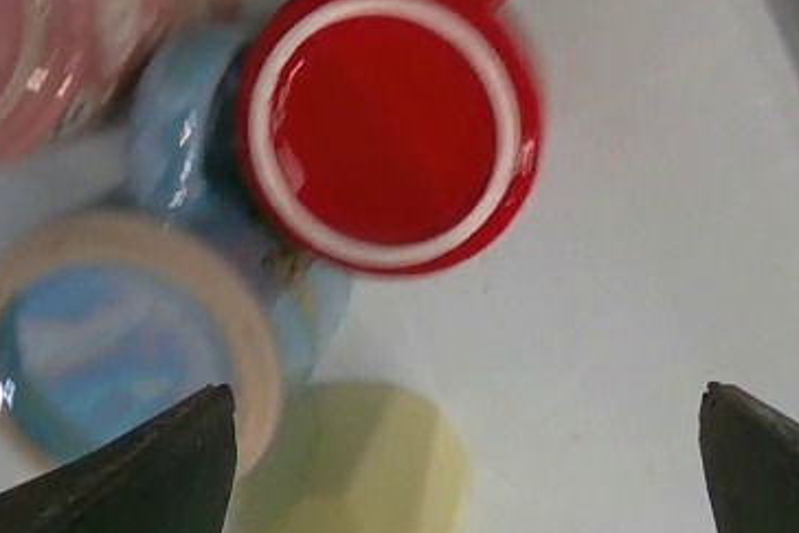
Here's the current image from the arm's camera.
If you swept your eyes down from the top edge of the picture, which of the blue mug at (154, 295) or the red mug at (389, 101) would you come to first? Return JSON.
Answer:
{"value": "the red mug"}
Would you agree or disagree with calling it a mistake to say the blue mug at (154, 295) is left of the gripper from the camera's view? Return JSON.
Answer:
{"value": "disagree"}
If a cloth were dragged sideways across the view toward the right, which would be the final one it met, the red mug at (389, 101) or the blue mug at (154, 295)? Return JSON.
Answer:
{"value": "the red mug"}
